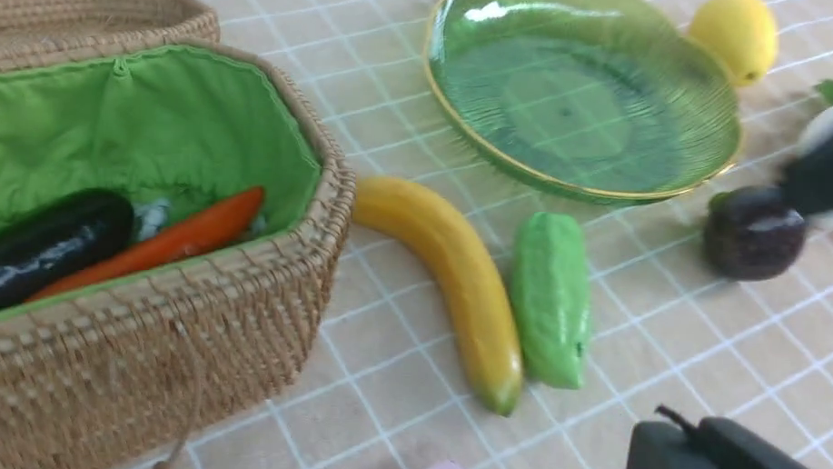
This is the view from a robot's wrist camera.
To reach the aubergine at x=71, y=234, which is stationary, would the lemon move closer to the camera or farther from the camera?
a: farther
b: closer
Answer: b: closer
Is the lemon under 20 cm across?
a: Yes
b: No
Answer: a: Yes
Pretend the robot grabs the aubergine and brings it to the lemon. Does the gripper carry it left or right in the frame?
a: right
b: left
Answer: a: right
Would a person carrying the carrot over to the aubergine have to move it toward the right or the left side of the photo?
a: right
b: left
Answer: b: left
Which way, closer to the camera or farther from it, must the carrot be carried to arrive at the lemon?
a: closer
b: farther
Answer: b: farther
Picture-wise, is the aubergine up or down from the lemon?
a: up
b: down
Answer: b: down
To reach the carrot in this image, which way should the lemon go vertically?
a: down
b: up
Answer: a: down
